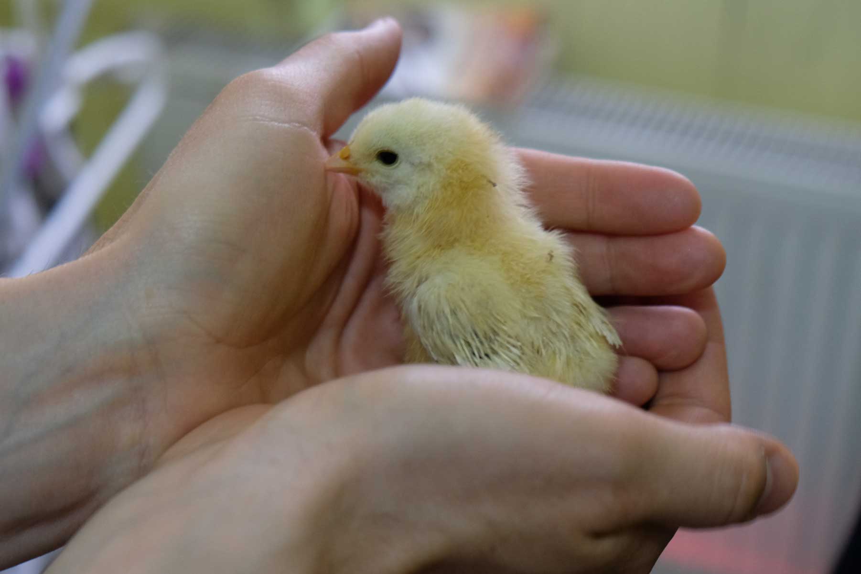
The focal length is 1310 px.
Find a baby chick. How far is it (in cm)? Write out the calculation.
Position in the image: (475, 248)
Endpoints: (374, 111), (602, 390)
Apparent size = √((602 − 374)² + (390 − 111)²) = 360 px
Physical size ≈ 8.2 cm
Depth = focal length × physical size ÷ apparent size = 1310 × 8.2 ÷ 360 = 29.8 cm
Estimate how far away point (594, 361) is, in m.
0.292
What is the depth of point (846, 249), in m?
0.404
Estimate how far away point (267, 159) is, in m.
0.287
